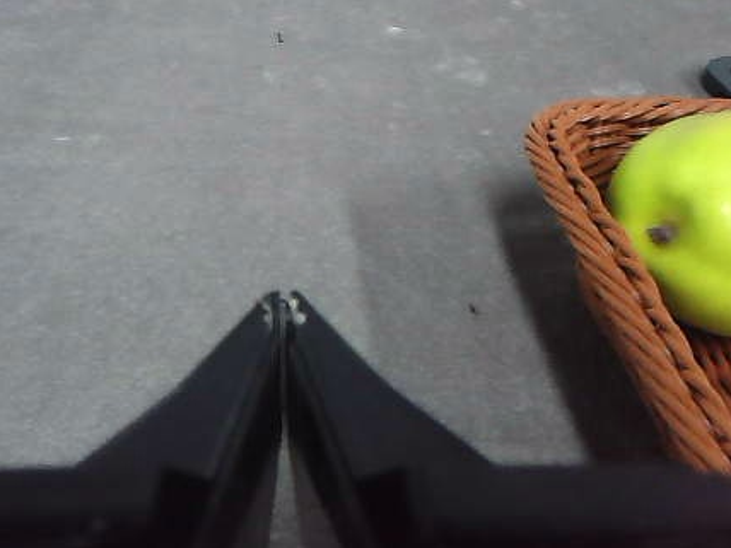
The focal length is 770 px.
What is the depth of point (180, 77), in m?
0.455
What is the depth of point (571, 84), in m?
0.452
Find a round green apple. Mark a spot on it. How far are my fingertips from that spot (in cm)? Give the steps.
Where the fingertips would meet: pixel (282, 318), depth ~ 13.3 cm
Round green apple: pixel (711, 195), depth ~ 23.1 cm
Ahead = object depth - fingertip depth = 23.1 - 13.3 = 9.8 cm
Right of the fingertips ~ 12.7 cm
Down from the fingertips ~ -1.7 cm
Total distance = sqrt(ahead**2 + right**2 + down**2) = sqrt(9.8**2 + 12.7**2 + (-1.7)**2) = 16.1 cm
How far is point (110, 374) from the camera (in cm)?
27.0
